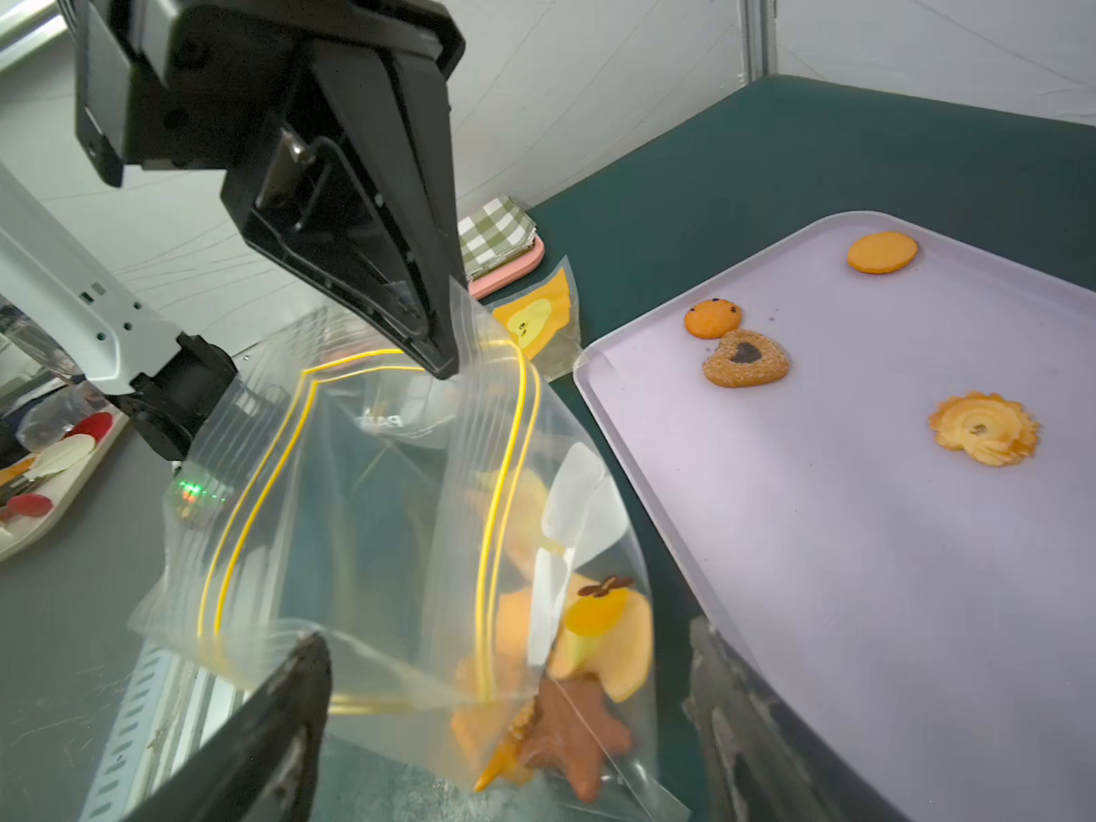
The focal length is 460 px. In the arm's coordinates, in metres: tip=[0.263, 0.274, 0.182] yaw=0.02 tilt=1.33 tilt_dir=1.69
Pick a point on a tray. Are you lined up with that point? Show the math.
Tray: pixel (925, 586)
Where the gripper would land, going straight down: (641, 820)
Gap right in the image ≈ 0.147 m
Gap up in the image ≈ 0.072 m
Image right, in the arm's axes = (cos(yaw), sin(yaw)) = (cos(0.02), sin(0.02)) = (1.000, 0.020)
Image up, in the arm's axes = (-sin(yaw), cos(yaw)) = (-0.020, 1.000)
Move = gap right × image right + gap up × image up = 0.147 × (1.000, 0.020) + 0.072 × (-0.020, 1.000) = (0.146, 0.075) m
New position = tip + move = (0.263, 0.274) + (0.146, 0.075) = (0.409, 0.349) m
Length of the move = √(0.146² + 0.075²) = 0.164 m
Lined up (within 0.02 m)? 0.164 ≥ 0.02, so no
